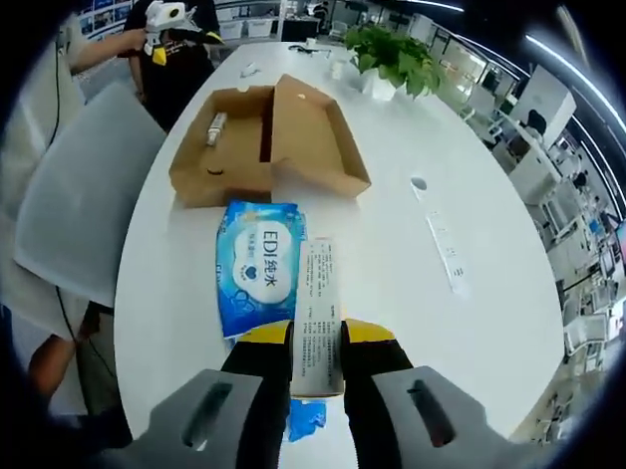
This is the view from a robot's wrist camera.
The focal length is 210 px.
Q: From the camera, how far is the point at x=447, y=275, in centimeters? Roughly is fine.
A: 31
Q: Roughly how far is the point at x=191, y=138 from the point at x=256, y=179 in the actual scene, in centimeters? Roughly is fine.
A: 17
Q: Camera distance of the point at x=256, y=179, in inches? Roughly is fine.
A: 11
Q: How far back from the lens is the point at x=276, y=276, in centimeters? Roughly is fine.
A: 25
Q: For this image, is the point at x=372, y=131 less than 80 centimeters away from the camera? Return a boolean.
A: True
